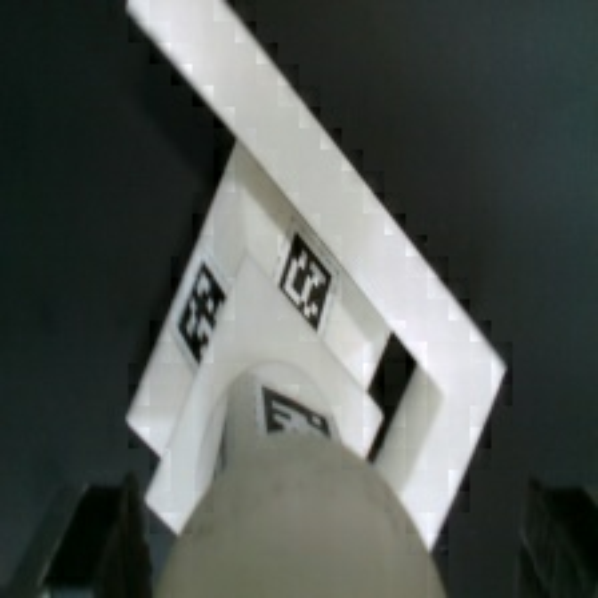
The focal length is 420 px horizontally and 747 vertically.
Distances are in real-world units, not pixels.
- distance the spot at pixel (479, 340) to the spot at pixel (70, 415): 0.180 m
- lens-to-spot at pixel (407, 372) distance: 0.206 m
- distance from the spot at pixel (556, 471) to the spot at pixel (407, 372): 0.089 m
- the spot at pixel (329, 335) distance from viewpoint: 0.184 m
